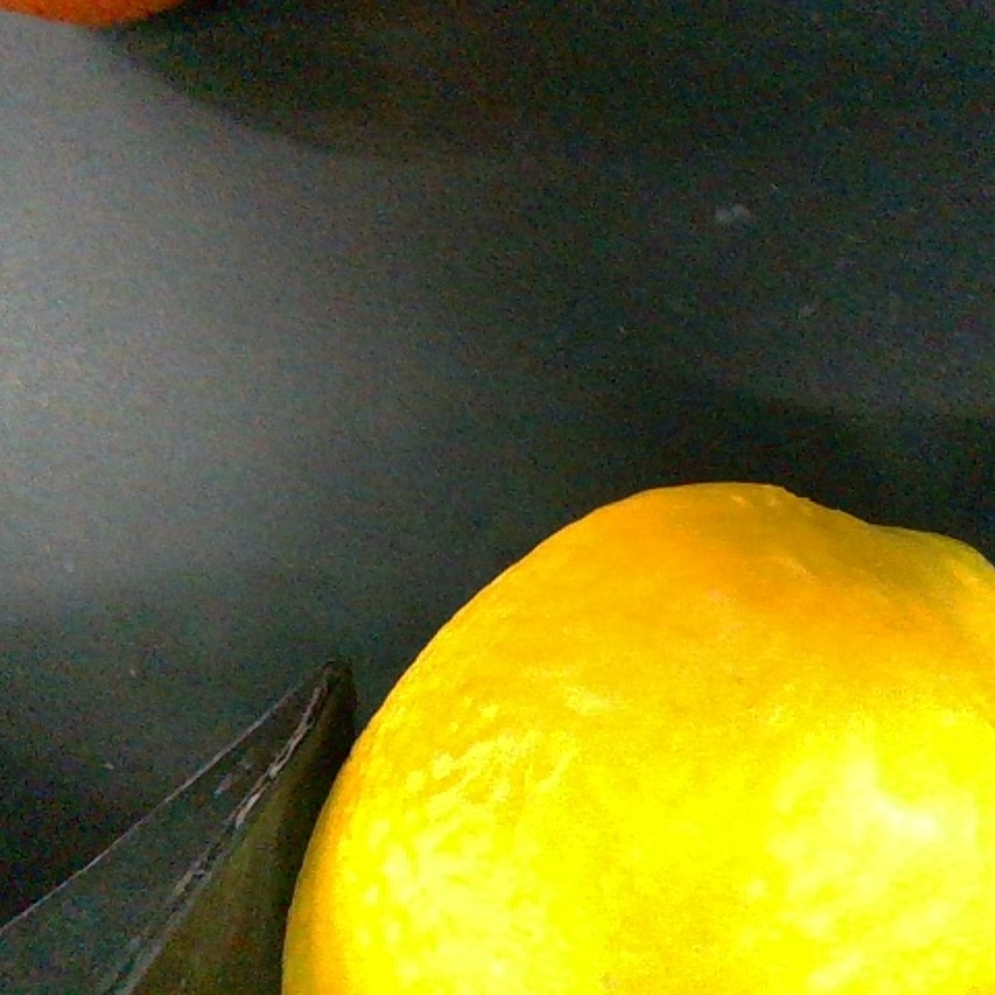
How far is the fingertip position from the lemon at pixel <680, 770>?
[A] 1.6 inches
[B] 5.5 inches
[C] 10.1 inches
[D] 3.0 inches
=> [A] 1.6 inches
